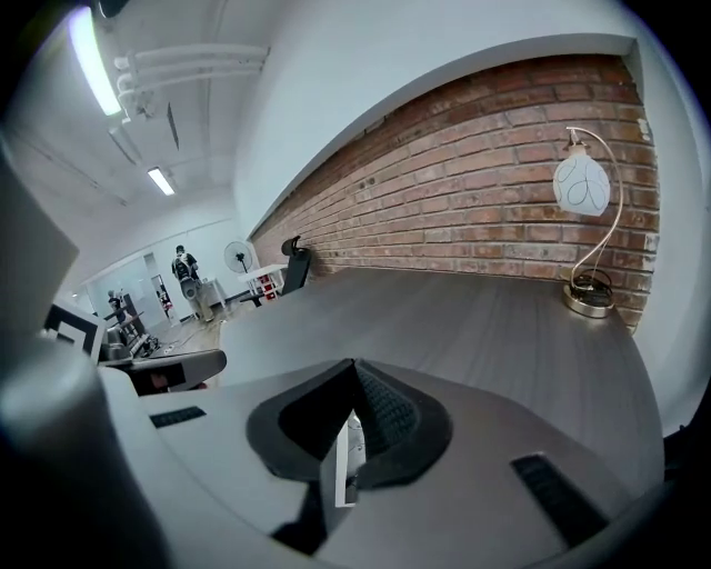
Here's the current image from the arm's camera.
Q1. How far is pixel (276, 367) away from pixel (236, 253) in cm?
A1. roughly 452.4 centimeters

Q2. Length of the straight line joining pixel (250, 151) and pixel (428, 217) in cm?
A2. roughly 222.4 centimeters

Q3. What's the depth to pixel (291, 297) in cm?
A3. roughly 78.3 centimeters

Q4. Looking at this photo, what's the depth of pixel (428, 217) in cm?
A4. roughly 60.9 centimeters

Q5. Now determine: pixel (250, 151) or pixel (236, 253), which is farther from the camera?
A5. pixel (236, 253)

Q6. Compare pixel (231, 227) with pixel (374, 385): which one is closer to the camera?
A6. pixel (374, 385)

